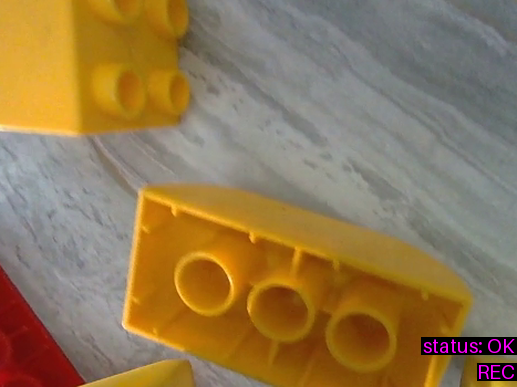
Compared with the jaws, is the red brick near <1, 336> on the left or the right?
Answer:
left
